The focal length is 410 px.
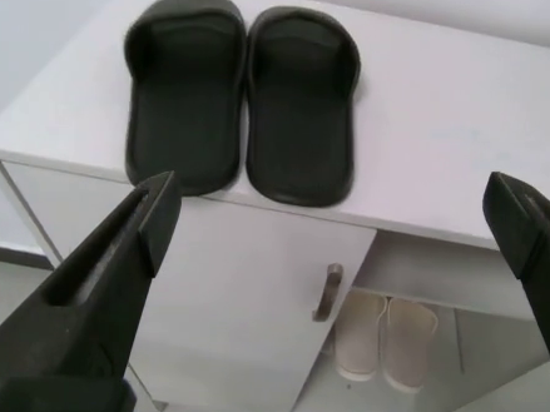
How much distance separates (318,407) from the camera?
82.6 cm

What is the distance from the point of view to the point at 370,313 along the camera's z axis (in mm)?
722

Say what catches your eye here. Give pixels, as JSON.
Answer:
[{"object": "white cabinet", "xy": [498, 119]}]

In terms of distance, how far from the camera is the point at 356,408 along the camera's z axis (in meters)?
0.818

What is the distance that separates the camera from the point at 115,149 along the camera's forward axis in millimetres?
374

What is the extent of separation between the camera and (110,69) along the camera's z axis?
1.415 feet
